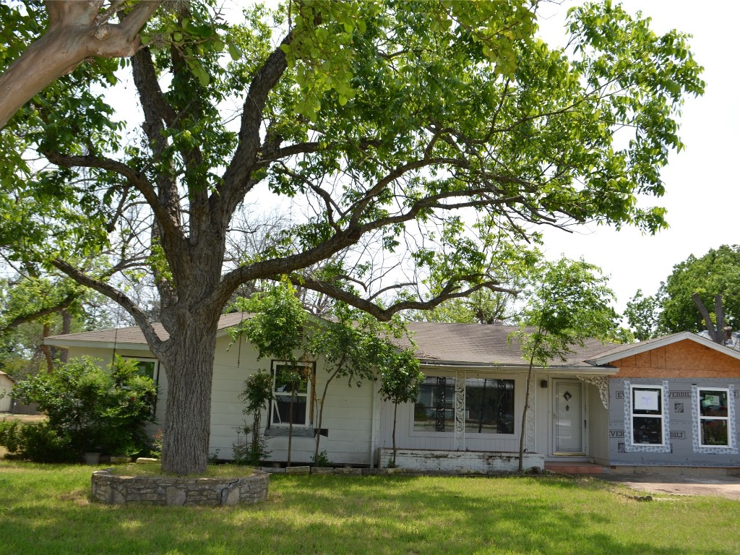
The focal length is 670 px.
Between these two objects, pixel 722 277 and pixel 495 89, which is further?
pixel 722 277

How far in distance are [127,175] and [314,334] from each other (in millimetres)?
7087

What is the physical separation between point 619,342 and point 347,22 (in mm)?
23112

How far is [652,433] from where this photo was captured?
18.1 m

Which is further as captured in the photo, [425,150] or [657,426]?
[657,426]

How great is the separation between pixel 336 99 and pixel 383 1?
1838 millimetres

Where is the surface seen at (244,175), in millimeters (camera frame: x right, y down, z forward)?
(-2185, -1770, 11695)

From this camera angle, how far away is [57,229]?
13638mm

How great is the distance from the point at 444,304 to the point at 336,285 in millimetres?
21487

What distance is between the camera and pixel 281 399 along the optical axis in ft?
56.8

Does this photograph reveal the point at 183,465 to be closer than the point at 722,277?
Yes

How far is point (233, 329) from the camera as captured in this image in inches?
626

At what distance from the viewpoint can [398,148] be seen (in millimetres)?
10749

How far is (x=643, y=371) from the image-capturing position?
1826 centimetres

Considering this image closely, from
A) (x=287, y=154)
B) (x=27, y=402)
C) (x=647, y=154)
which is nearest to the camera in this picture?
(x=647, y=154)

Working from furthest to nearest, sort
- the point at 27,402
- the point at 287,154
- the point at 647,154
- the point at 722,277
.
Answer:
1. the point at 722,277
2. the point at 27,402
3. the point at 287,154
4. the point at 647,154

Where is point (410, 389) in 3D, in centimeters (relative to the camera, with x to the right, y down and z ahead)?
(98, 270, 1609)

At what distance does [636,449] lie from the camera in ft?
59.0

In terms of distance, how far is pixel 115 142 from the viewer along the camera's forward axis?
10927 mm

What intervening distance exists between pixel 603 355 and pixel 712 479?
13.1 ft

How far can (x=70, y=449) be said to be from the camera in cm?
1551

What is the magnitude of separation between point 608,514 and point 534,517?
4.85 ft

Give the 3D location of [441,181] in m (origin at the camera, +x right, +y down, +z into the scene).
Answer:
(1.36, -1.84, 12.77)
